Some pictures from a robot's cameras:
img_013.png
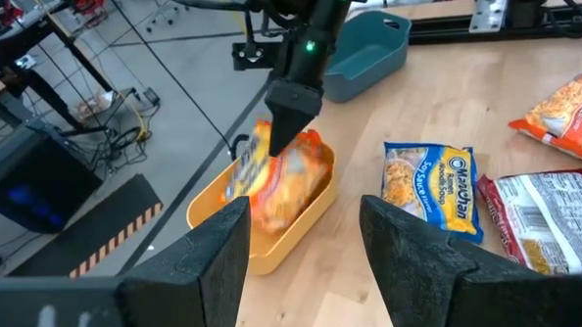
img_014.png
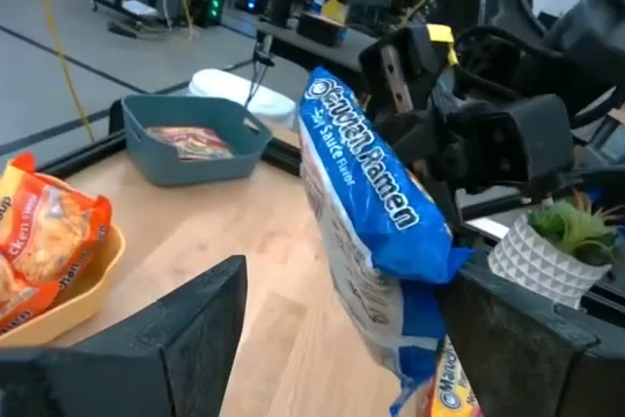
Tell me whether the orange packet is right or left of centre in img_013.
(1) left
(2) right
2
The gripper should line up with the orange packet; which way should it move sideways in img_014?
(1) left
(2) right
1
